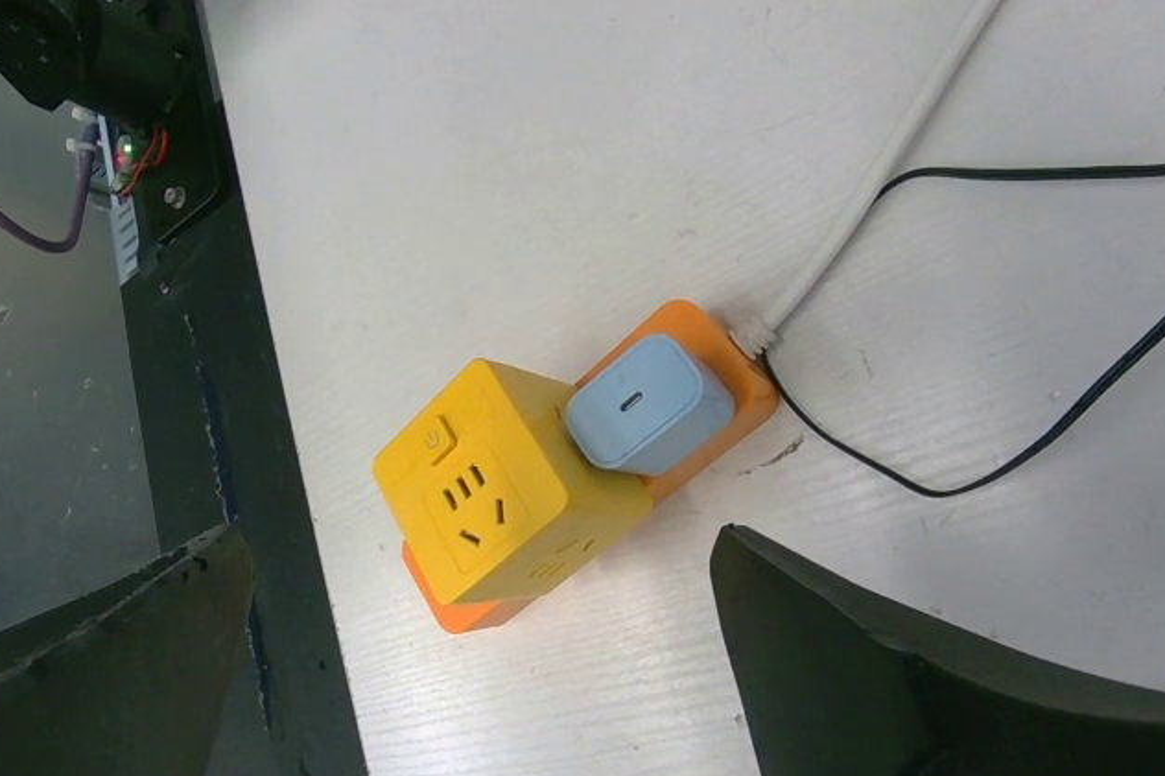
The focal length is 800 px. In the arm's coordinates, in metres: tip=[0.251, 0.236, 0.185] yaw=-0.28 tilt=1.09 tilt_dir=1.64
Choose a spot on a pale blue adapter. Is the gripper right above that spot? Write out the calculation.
Pale blue adapter: pixel (647, 413)
Spot straight below the gripper: (739, 536)
Gap right in the picture: about -0.005 m
Gap up in the picture: about 0.036 m
Picture right, in the arm's axes = (cos(yaw), sin(yaw)) = (cos(-0.28), sin(-0.28)) = (0.961, -0.276)
Picture up, in the arm's axes = (-sin(yaw), cos(yaw)) = (0.276, 0.961)
Move = gap right * picture right + gap up * picture up = -0.005 * (0.961, -0.276) + 0.036 * (0.276, 0.961) = (0.005, 0.036) m
Target = tip + move = (0.251, 0.236) + (0.005, 0.036) = (0.256, 0.272) m
Length of the move = sqrt(0.005^2 + 0.036^2) = 0.036 m
Lined up (within 0.02 m)? 0.036 >= 0.02, so no
